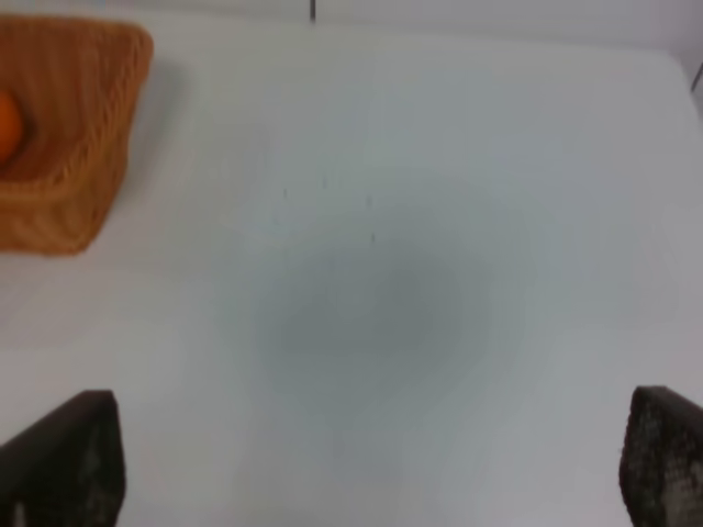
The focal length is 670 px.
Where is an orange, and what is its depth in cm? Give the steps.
Location: (8, 125)
Opposite edges: (12, 93), (12, 156)
Apparent size = 156 - 93 = 63 px
Physical size ~ 5.1 cm
Depth = focal length * physical size / apparent size = 670 * 5.1 / 63 = 54.2 cm
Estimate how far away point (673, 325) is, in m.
0.461
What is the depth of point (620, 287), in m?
0.480
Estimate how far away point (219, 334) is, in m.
0.447
